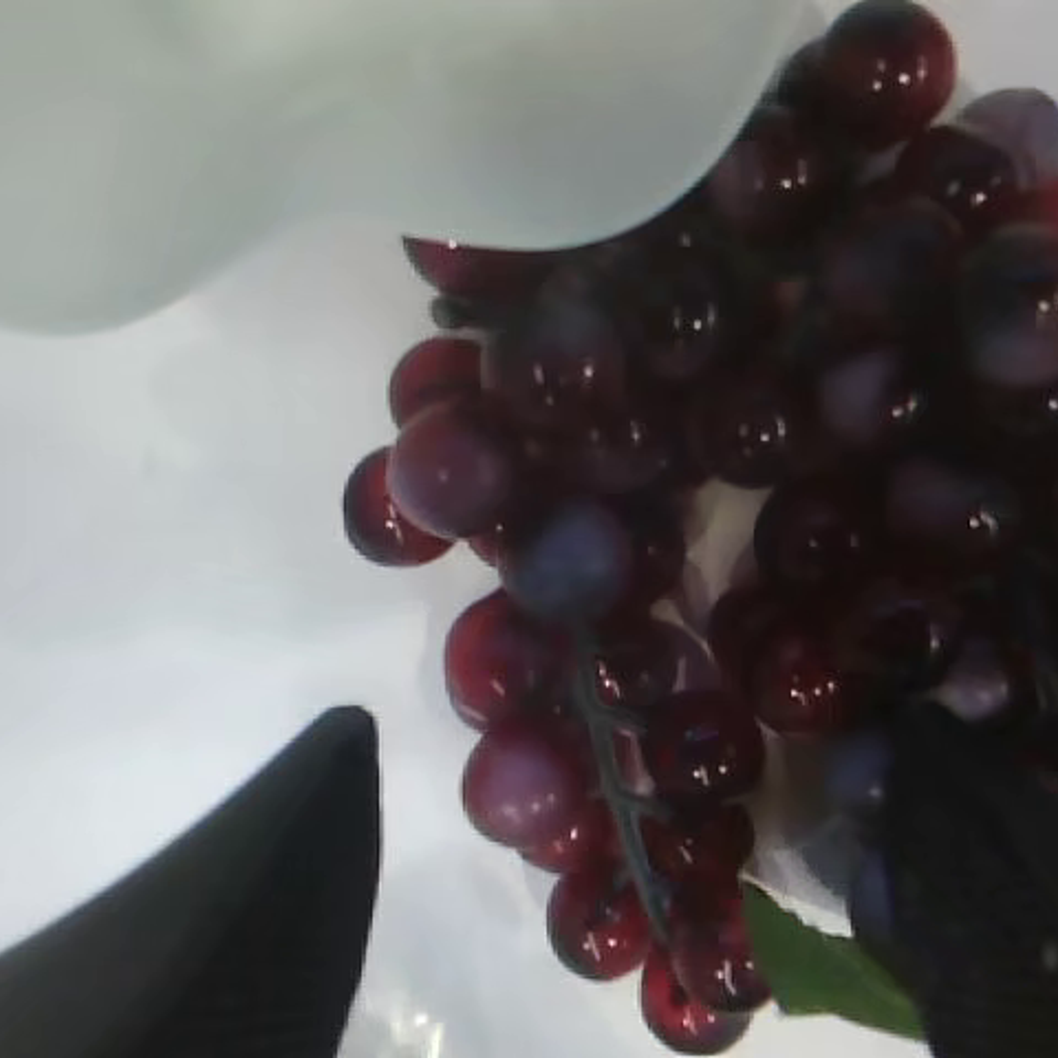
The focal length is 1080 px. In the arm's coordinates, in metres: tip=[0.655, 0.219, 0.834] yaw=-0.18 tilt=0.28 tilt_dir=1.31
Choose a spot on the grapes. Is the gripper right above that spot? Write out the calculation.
Grapes: at (790, 441)
Going straight down, the gripper lands at: (624, 694)
Offset right in the image ≈ 0.022 m
Offset up in the image ≈ 0.036 m
Image right, in the arm's axes = (cos(yaw), sin(yaw)) = (cos(-0.18), sin(-0.18)) = (0.984, -0.179)
Image up, in the arm's axes = (-sin(yaw), cos(yaw)) = (0.179, 0.984)
Move = offset right * image right + offset up * image up = 0.022 * (0.984, -0.179) + 0.036 * (0.179, 0.984) = (0.028, 0.031) m
New position = tip + move = (0.655, 0.219) + (0.028, 0.031) = (0.683, 0.250) m
Length of the move = sqrt(0.028^2 + 0.031^2) = 0.042 m
Lined up (within 0.02 m)? 0.042 >= 0.02, so no
